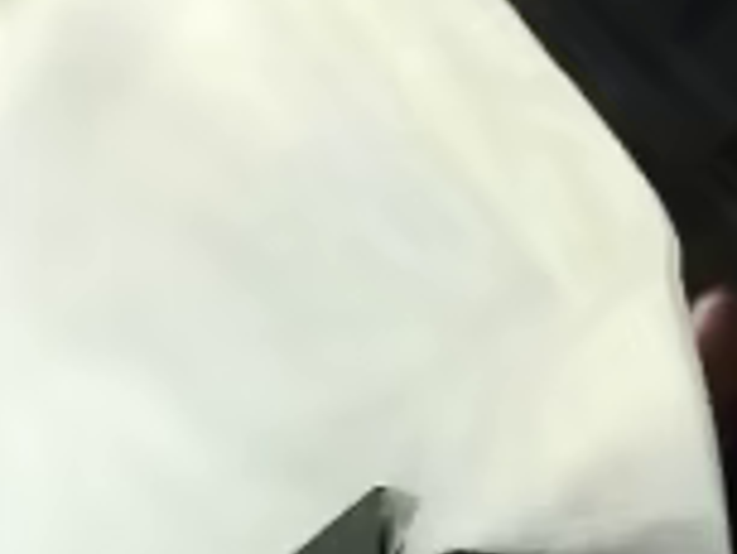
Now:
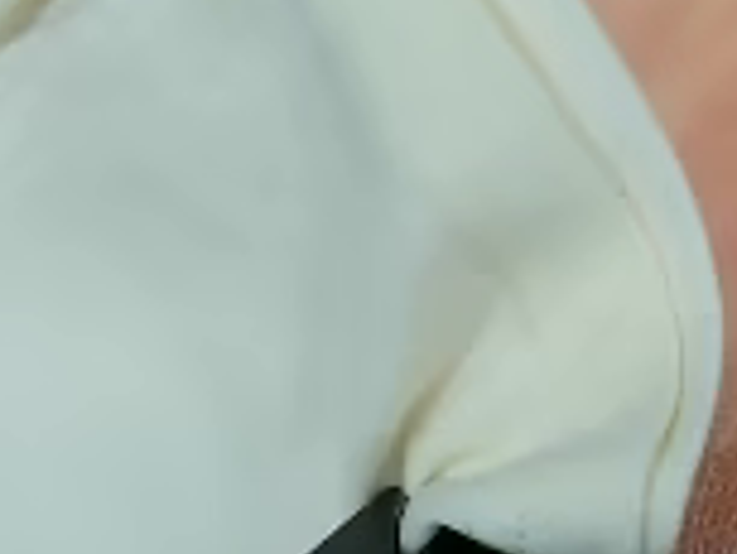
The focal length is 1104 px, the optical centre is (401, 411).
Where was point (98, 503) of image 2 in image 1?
out of view
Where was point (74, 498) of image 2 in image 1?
out of view
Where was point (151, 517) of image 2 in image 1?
out of view
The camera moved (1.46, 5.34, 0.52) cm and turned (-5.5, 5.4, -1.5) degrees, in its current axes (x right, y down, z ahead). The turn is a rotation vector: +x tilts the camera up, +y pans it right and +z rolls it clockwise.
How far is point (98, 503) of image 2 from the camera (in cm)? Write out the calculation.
Match in image 1: out of view, so can't triangulate
Estimated depth ≈ 15.9 cm
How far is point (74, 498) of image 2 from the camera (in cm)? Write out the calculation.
Match in image 1: out of view, so can't triangulate
Estimated depth ≈ 16.0 cm
